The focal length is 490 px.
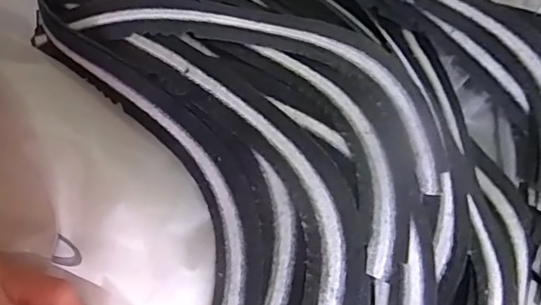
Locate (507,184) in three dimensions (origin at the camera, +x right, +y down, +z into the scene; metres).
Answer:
(0.096, 0.014, 0.224)

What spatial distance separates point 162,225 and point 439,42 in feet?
0.492

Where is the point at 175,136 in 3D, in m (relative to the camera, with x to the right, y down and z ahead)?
(-0.037, -0.006, 0.186)

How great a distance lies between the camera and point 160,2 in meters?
0.195

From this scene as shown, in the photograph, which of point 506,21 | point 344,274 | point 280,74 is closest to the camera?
point 344,274

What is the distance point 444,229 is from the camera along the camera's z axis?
0.192m

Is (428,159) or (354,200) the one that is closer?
(354,200)

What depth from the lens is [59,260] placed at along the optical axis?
156 mm

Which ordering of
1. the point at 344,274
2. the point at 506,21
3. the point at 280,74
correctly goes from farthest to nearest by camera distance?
the point at 506,21, the point at 280,74, the point at 344,274

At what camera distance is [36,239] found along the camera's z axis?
0.177m

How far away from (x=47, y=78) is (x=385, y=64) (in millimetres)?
139

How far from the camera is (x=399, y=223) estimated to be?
0.568 ft

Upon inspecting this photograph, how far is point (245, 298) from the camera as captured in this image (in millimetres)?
167

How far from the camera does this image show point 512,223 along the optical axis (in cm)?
21.7

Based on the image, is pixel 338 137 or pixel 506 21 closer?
pixel 338 137

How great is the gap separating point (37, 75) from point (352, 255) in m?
0.149

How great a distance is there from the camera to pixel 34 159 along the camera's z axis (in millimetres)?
179

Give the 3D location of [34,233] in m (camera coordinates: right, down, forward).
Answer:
(-0.093, 0.032, 0.178)

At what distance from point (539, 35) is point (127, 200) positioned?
0.610 feet

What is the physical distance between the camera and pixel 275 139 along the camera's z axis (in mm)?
174

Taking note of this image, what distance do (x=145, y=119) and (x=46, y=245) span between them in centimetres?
6.4

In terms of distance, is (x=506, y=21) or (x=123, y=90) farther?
(x=506, y=21)

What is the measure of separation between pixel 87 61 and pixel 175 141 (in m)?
0.056
